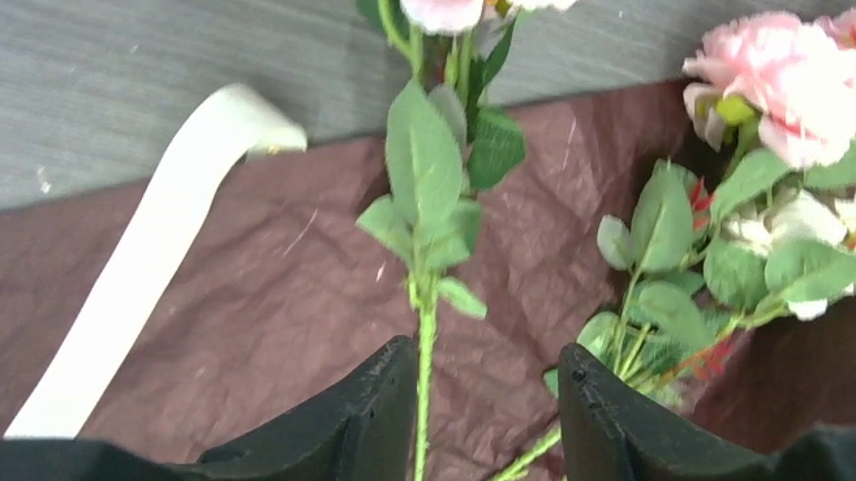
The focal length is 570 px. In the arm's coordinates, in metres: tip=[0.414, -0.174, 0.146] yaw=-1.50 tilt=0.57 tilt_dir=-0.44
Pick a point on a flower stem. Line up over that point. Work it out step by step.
Flower stem: pixel (426, 290)
Spot straight below the gripper: (420, 246)
Offset right in the image ≈ 0.004 m
Offset up in the image ≈ -0.023 m
Image right, in the arm's axes = (cos(yaw), sin(yaw)) = (cos(-1.50), sin(-1.50)) = (0.071, -0.997)
Image up, in the arm's axes = (-sin(yaw), cos(yaw)) = (0.997, 0.071)
Move = offset right * image right + offset up * image up = 0.004 * (0.071, -0.997) + (-0.023) * (0.997, 0.071) = (-0.023, -0.006) m
New position = tip + move = (0.414, -0.174) + (-0.023, -0.006) = (0.391, -0.180) m
Length of the move = sqrt((-0.023)^2 + (-0.006)^2) = 0.024 m
Lined up before the move (within 0.02 m)? 0.024 >= 0.02, so no
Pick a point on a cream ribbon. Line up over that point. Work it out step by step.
Cream ribbon: pixel (235, 127)
Spot straight below the gripper: (420, 246)
Offset right in the image ≈ -0.064 m
Offset up in the image ≈ 0.048 m
Image right, in the arm's axes = (cos(yaw), sin(yaw)) = (cos(-1.50), sin(-1.50)) = (0.071, -0.997)
Image up, in the arm's axes = (-sin(yaw), cos(yaw)) = (0.997, 0.071)
Move = offset right * image right + offset up * image up = -0.064 * (0.071, -0.997) + 0.048 * (0.997, 0.071) = (0.043, 0.067) m
New position = tip + move = (0.414, -0.174) + (0.043, 0.067) = (0.457, -0.107) m
Length of the move = sqrt(0.043^2 + 0.067^2) = 0.080 m
Lined up before the move (within 0.02 m)? 0.080 >= 0.02, so no
